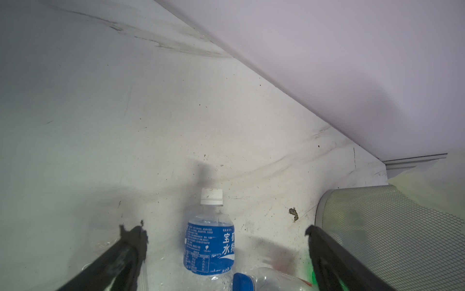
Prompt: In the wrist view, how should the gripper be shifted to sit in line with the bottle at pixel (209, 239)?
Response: The planar move that aligns the end effector with the bottle at pixel (209, 239) is 0.9 in to the left and 3.5 in down.

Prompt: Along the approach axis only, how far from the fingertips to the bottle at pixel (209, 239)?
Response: For the fingertips to be even with the bottle at pixel (209, 239), the arm must advance 2.3 in.

